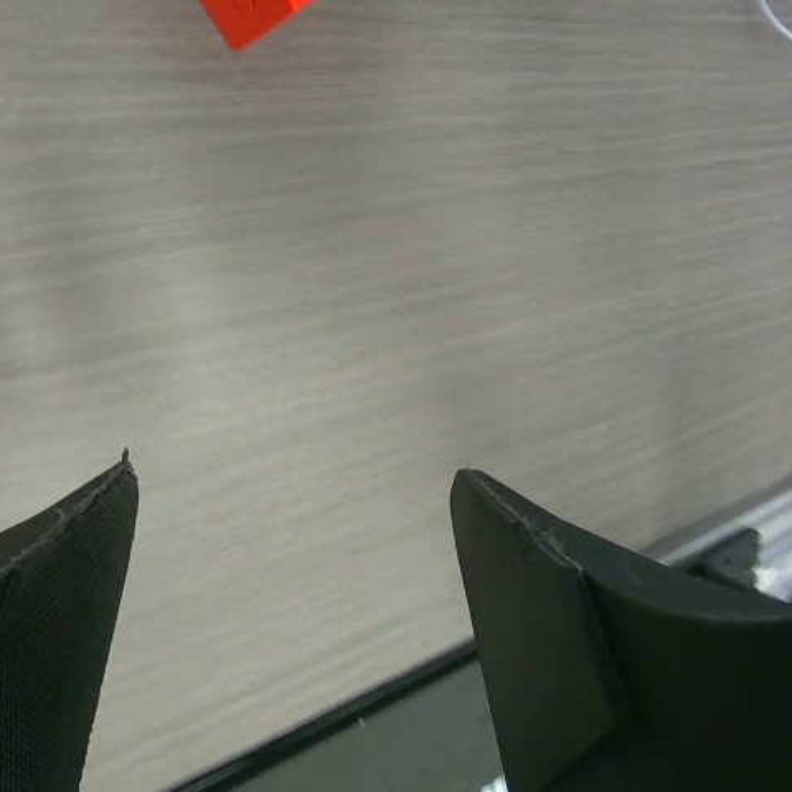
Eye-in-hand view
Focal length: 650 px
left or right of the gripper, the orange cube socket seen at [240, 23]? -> left
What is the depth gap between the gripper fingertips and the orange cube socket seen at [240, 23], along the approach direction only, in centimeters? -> 21.2 cm
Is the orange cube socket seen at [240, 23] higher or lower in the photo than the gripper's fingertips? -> higher
